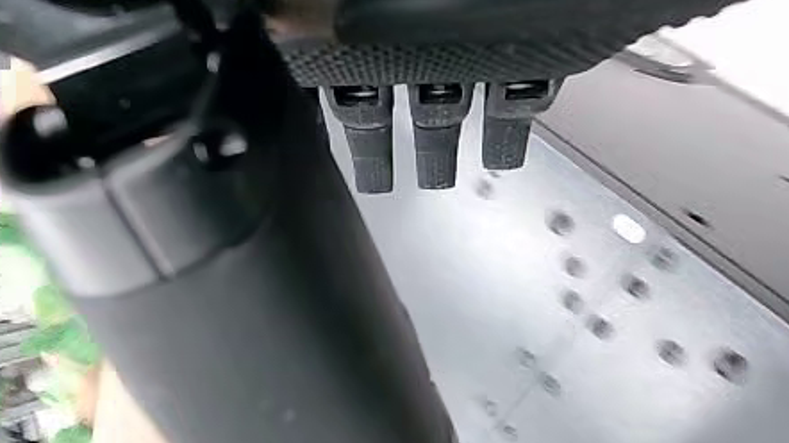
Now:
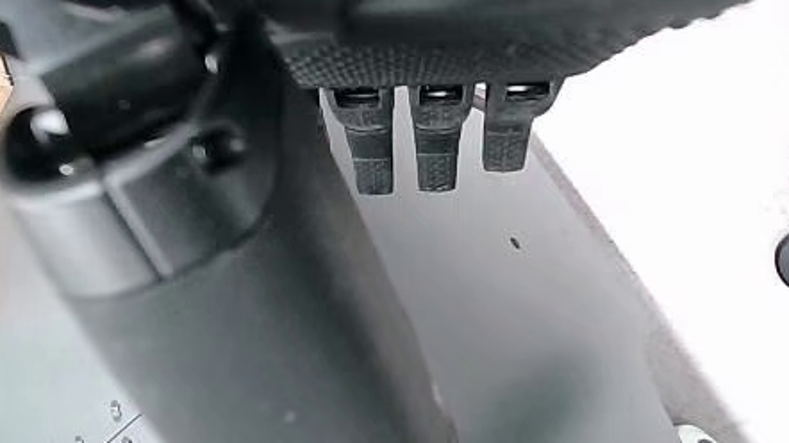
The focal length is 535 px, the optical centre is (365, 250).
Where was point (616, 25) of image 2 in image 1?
on the gripper
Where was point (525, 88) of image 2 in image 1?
on the gripper
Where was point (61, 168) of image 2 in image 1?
on the gripper
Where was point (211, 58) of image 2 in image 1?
on the gripper
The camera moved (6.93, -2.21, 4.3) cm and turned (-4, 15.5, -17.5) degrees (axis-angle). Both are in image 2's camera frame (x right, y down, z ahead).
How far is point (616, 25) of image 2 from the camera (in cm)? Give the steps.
Match in image 1: it moves with the camera, so can't triangulate
Depth ≈ 6.1 cm
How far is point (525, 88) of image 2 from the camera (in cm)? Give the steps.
Match in image 1: it moves with the camera, so can't triangulate
Depth ≈ 10.9 cm
